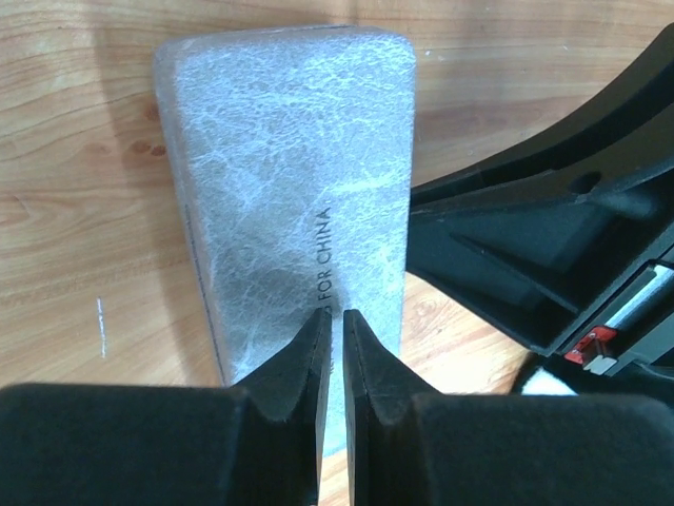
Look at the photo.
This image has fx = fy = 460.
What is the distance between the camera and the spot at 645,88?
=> Approximately 136 millimetres.
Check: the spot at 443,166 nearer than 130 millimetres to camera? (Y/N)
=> N
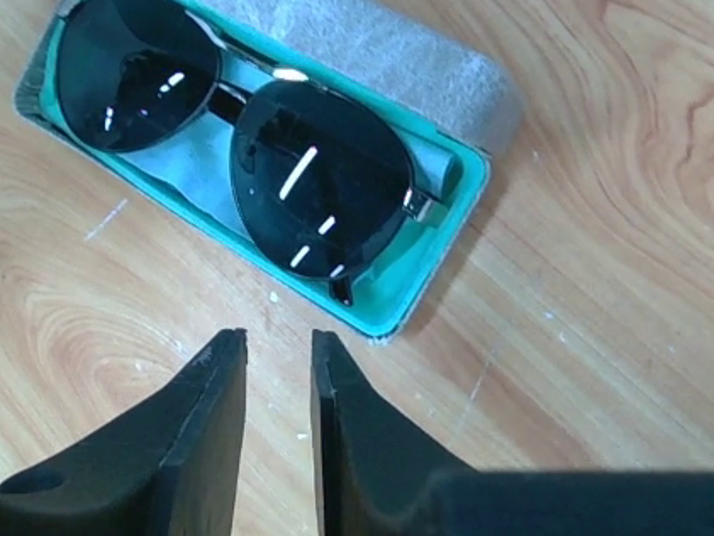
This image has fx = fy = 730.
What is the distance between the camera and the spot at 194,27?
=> Approximately 228 millimetres.
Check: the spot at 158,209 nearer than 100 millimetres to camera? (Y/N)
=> N
